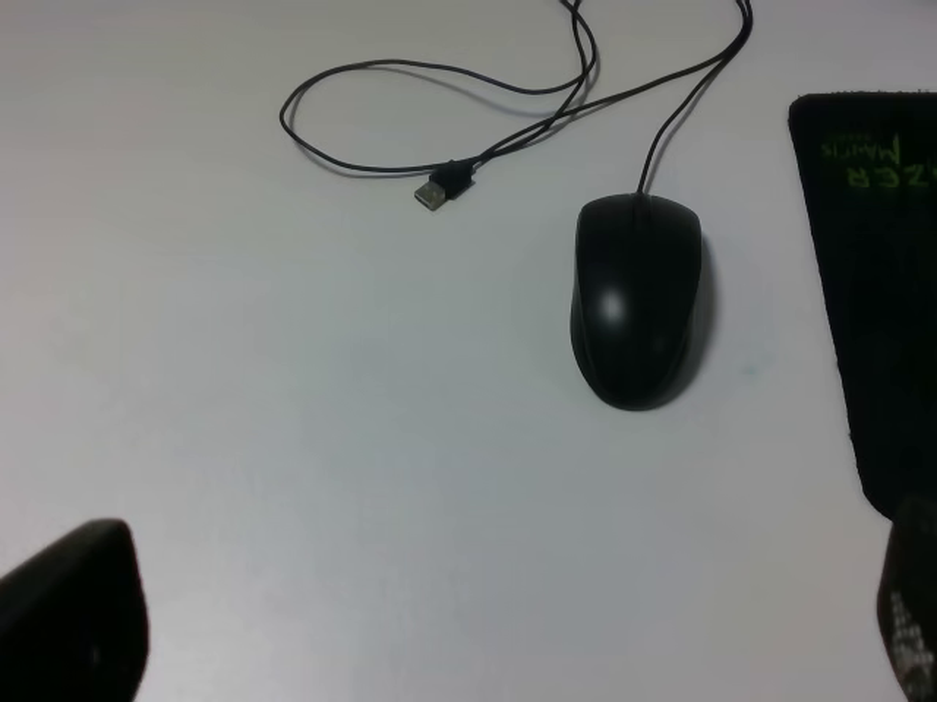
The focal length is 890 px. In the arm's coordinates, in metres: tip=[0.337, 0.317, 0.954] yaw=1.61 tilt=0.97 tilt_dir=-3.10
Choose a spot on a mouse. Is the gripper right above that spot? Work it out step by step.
Mouse: at (637, 296)
Where the gripper would land: below the picture
Offset right in the picture ≈ 0.065 m
Offset up in the picture ≈ 0.180 m
Picture right, in the arm's axes = (cos(yaw), sin(yaw)) = (cos(1.61), sin(1.61)) = (-0.039, 0.999)
Picture up, in the arm's axes = (-sin(yaw), cos(yaw)) = (-0.999, -0.039)
Move = offset right × picture right + offset up × picture up = 0.065 × (-0.039, 0.999) + 0.180 × (-0.999, -0.039) = (-0.182, 0.058) m
Target = tip + move = (0.337, 0.317) + (-0.182, 0.058) = (0.155, 0.375) m
Length of the move = √((-0.182)² + 0.058²) = 0.191 m
Lined up (within 0.02 m)? 0.191 ≥ 0.02, so no
